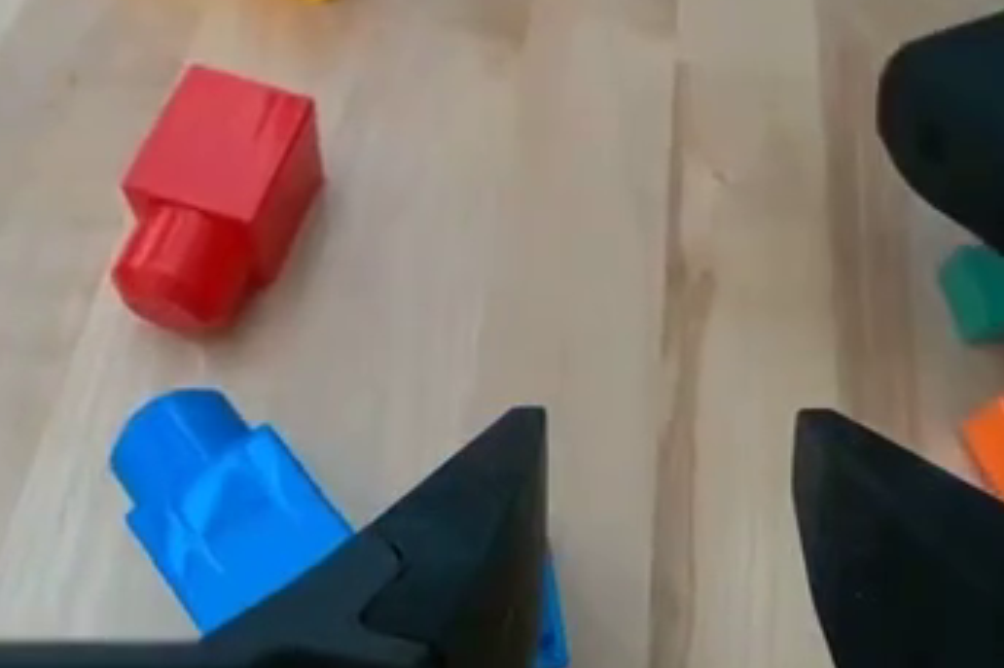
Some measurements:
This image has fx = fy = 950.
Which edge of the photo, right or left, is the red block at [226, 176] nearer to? Left
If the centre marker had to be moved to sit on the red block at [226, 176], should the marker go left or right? Left
